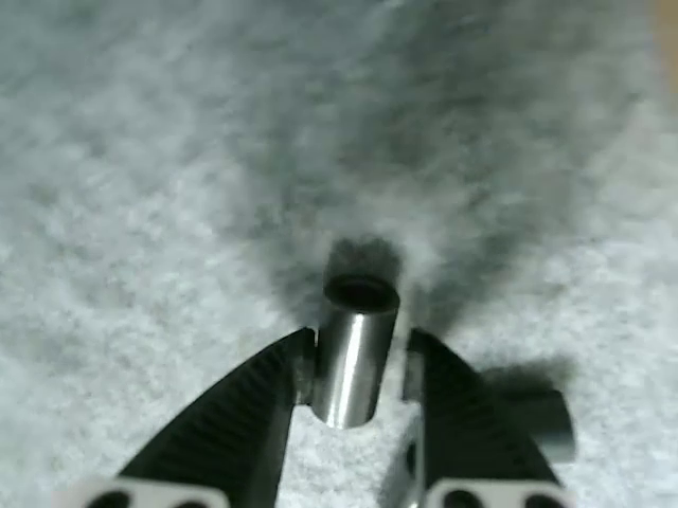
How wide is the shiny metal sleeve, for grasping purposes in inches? 0.6 inches
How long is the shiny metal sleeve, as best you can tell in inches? 1.4 inches
